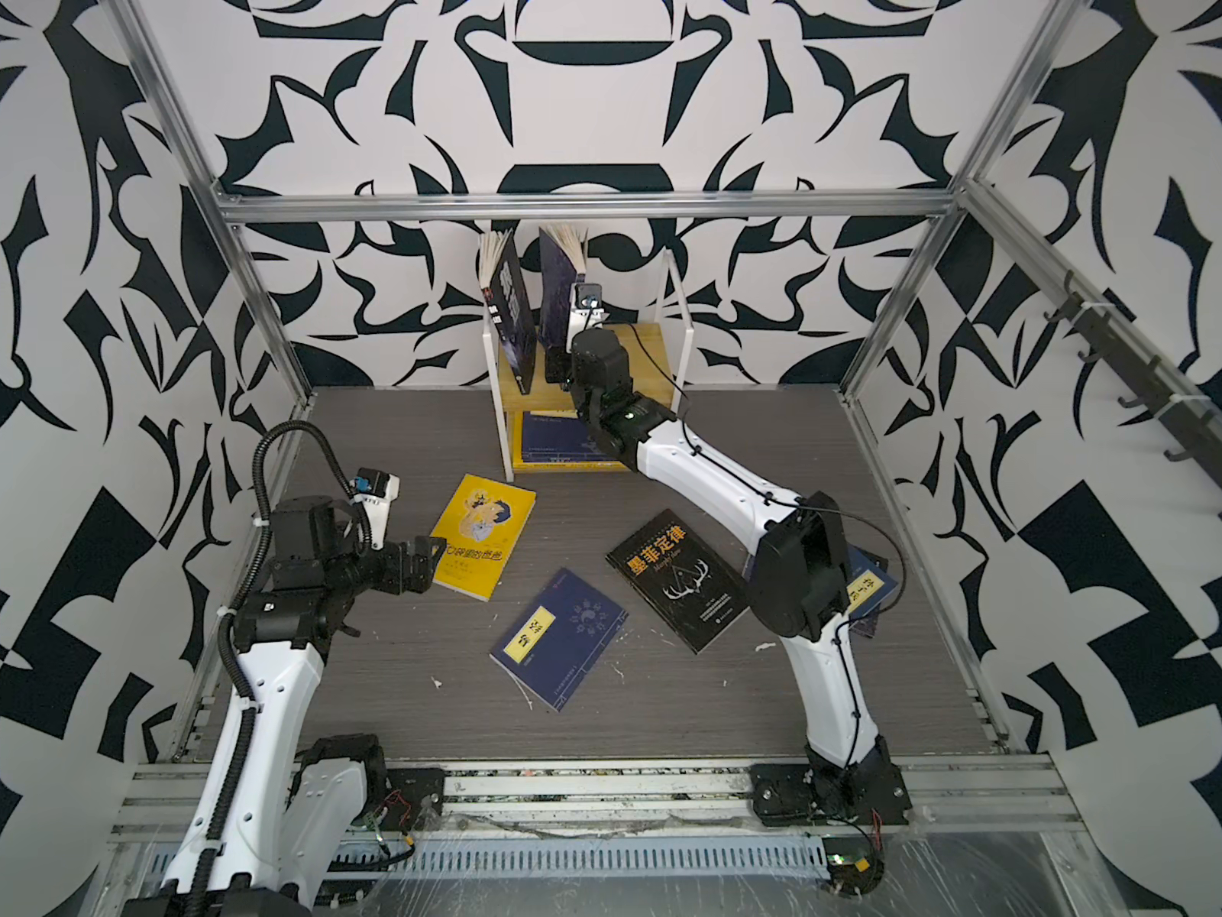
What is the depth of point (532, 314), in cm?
100.1
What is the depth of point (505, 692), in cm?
85.1
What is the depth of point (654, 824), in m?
0.736
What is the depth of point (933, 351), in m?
1.037
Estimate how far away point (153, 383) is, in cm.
82.9
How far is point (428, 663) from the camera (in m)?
0.876
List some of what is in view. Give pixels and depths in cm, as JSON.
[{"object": "small electronics board", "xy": [855, 866], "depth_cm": 71.4}, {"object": "black hook rail", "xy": [1108, 342], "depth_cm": 66.4}, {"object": "aluminium frame", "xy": [968, 204], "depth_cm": 90.7}, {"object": "white cable duct", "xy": [748, 857], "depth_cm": 71.6}, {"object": "aluminium base rail", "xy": [1000, 796], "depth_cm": 77.4}]
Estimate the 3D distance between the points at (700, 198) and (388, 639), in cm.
87.9
